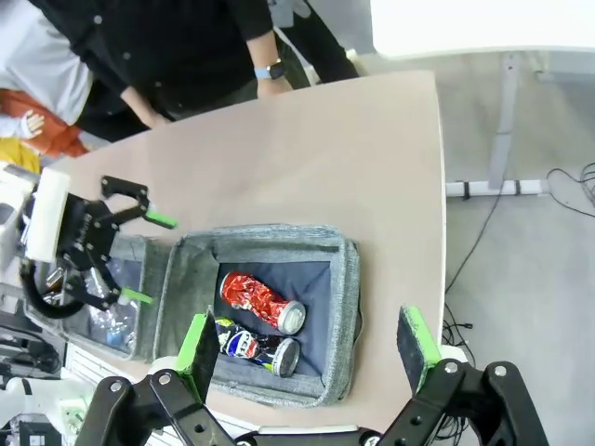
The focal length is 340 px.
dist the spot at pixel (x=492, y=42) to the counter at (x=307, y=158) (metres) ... 0.429
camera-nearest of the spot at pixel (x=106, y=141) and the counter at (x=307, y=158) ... counter at (x=307, y=158)
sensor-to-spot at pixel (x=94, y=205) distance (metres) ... 0.321
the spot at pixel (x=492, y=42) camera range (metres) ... 0.494
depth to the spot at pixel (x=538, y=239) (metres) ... 1.136
